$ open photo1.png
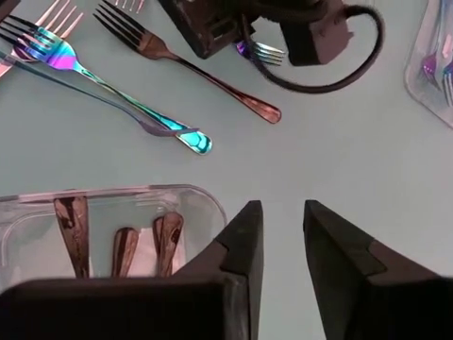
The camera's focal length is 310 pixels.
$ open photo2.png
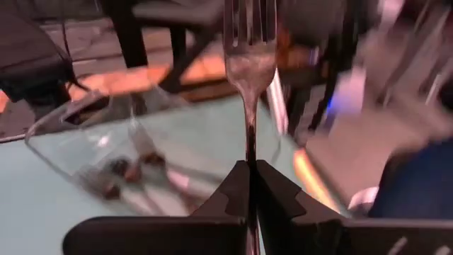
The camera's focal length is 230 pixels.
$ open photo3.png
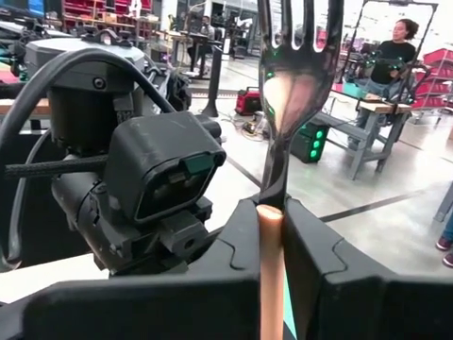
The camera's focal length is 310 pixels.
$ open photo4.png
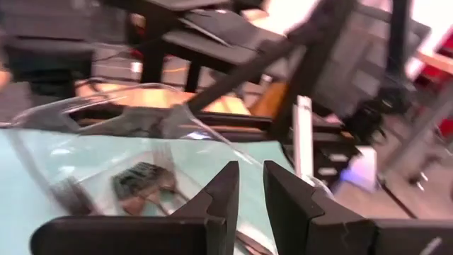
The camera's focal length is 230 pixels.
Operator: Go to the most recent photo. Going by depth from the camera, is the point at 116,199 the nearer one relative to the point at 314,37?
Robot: Yes
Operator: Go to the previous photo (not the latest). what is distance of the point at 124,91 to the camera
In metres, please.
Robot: About 0.181m
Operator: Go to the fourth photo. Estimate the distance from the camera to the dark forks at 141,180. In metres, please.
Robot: About 0.286m
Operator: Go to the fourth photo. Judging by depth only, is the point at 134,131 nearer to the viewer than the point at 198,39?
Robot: Yes
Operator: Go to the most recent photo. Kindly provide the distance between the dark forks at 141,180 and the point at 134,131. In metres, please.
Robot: About 0.096m
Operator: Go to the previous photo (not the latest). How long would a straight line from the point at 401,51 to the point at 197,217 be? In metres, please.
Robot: About 3.742m
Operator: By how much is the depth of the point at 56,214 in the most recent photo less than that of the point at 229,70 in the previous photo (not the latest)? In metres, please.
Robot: 5.228m
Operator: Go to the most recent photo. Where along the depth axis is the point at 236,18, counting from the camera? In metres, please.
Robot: About 0.956m
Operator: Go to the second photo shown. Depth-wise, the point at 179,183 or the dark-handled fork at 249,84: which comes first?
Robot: The dark-handled fork at 249,84
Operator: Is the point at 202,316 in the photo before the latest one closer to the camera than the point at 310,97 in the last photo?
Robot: Yes
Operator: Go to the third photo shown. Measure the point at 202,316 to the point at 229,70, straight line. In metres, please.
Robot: About 5.710m
